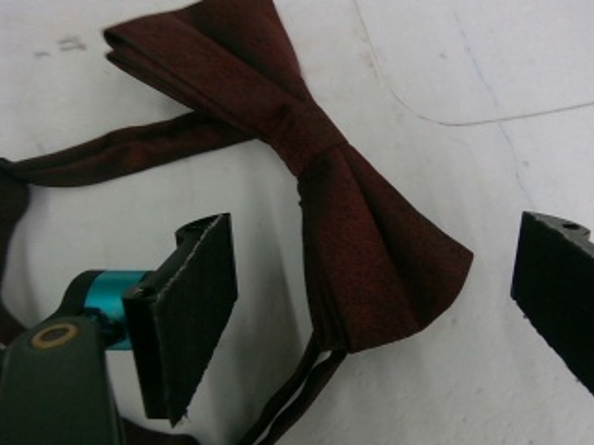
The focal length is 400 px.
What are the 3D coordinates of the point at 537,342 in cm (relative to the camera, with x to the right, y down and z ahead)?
(7.6, 3.8, 12.1)

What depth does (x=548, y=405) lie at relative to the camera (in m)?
0.117

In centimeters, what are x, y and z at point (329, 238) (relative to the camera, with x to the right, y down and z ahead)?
(0.8, 0.4, 10.1)

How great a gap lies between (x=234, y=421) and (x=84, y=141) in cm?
9.8

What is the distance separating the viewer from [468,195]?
132 mm

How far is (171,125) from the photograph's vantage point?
0.437ft

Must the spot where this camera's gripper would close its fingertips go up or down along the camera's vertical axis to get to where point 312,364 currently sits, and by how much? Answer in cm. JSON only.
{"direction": "down", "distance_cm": 3.5}

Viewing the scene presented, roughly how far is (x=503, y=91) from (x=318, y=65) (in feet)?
0.226

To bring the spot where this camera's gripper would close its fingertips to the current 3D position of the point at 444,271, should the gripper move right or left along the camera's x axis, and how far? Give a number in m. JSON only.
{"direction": "right", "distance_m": 0.023}

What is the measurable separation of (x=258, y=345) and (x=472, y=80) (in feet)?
0.389

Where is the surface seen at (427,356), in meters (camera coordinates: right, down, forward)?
(0.040, 0.041, 0.120)

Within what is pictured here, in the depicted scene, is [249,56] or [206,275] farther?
[249,56]

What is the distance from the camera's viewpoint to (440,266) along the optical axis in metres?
0.111

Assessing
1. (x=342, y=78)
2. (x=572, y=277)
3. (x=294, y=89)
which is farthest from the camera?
(x=342, y=78)

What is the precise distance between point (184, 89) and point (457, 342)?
4.28 inches

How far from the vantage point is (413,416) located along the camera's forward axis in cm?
11.6

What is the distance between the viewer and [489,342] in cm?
12.1

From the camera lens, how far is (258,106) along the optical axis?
0.114m

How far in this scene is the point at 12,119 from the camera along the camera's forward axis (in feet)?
0.445

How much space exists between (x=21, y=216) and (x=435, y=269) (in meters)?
0.124

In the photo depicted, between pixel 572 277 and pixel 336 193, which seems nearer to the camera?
pixel 572 277

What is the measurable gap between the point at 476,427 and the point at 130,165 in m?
0.132

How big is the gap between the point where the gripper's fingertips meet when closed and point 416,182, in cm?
3.6

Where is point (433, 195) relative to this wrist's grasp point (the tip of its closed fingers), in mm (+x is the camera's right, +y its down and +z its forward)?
(27, -15, 21)

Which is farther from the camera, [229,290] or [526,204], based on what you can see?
[526,204]

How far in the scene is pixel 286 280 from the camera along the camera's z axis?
0.409 ft

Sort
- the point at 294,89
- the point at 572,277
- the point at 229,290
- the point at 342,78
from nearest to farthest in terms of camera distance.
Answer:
the point at 572,277, the point at 229,290, the point at 294,89, the point at 342,78
